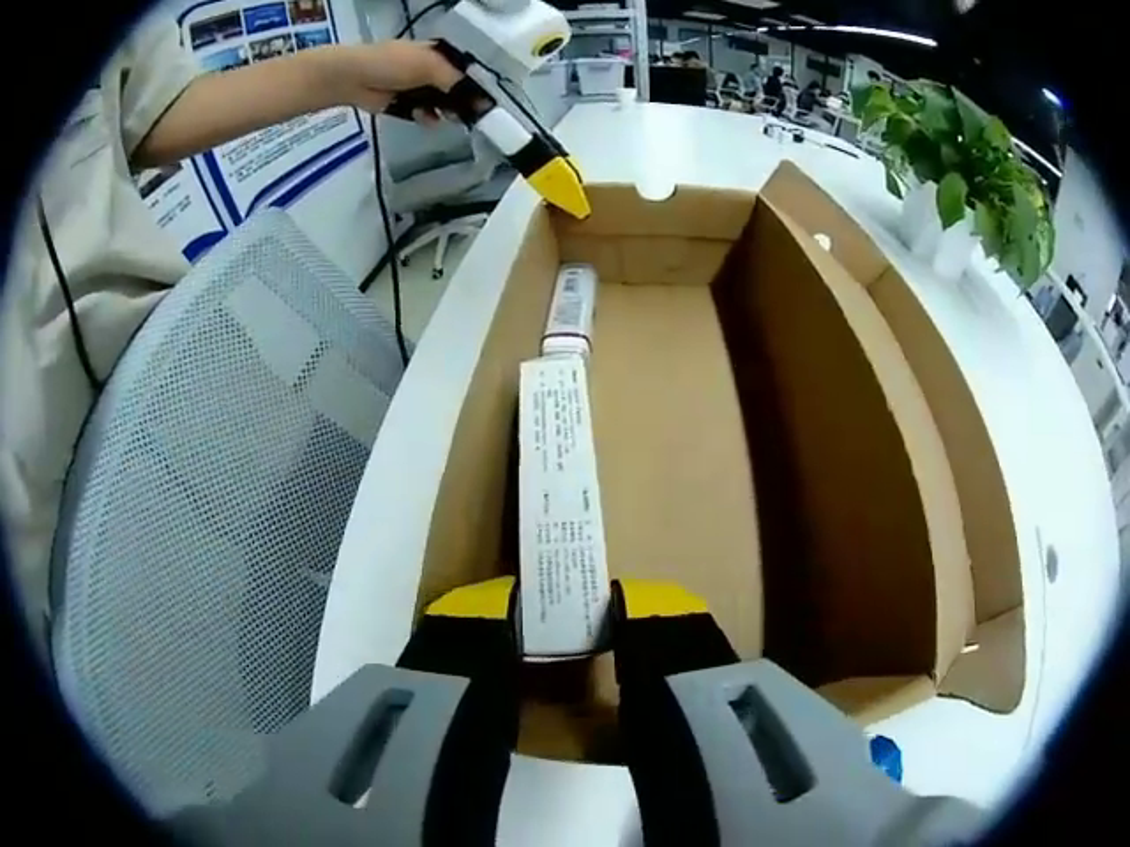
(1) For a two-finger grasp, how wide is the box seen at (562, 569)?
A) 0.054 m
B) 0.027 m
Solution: B
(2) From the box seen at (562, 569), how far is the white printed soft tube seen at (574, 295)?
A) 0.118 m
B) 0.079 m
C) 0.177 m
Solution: C
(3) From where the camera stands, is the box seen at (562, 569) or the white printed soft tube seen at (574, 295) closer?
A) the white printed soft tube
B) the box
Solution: B
